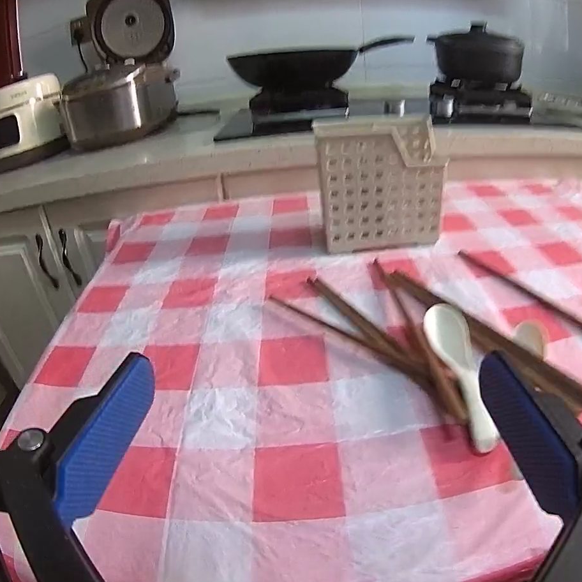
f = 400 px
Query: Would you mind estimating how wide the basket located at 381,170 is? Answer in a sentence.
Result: I'd put it at 0.143m.
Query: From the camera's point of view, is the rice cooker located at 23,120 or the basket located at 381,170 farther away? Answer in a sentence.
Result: I'd go with the rice cooker.
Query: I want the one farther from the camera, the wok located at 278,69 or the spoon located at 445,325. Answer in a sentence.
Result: The wok sits farther back.
